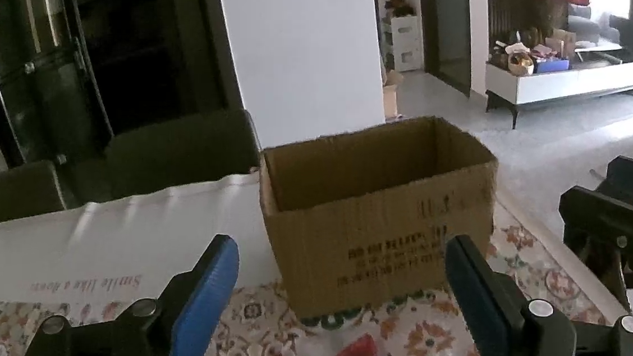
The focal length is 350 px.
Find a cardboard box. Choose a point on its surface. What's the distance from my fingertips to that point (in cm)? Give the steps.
Where the fingertips would meet: pixel (341, 240), depth ≈ 13.1 cm
Cardboard box: pixel (362, 210), depth ≈ 29.7 cm
Forward = object depth − fingertip depth = 29.7 − 13.1 = 16.6 cm
Right of the fingertips ≈ 1.8 cm
Down from the fingertips ≈ 1.7 cm
Distance = √(forward² + right² + down²) = √(16.6² + 1.8² + 1.7²) = 16.8 cm
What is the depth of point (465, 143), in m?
0.380
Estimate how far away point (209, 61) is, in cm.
135.4
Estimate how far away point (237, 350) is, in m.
0.322
